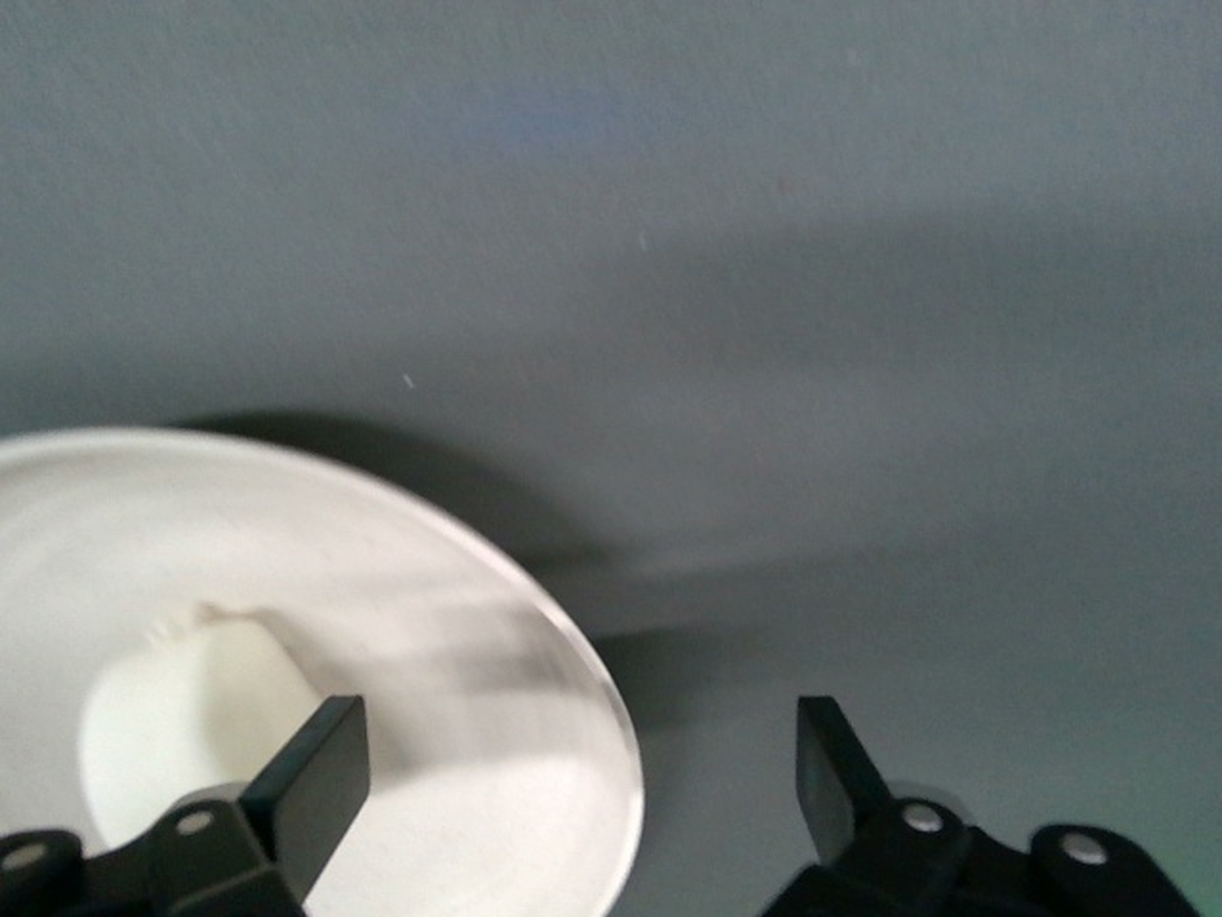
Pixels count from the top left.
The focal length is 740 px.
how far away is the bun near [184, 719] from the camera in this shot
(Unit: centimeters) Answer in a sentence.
The z-distance from the camera to the bun near [184, 719] is 18.0 centimeters.
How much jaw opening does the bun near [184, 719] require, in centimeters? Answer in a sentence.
The estimated width of the bun near [184, 719] is 3.8 centimeters.
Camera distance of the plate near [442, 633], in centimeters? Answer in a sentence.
From where the picture was taken, the plate near [442, 633] is about 18.4 centimeters away.
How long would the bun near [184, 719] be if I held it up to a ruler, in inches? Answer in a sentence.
From one end to the other, the bun near [184, 719] is roughly 2.4 inches.
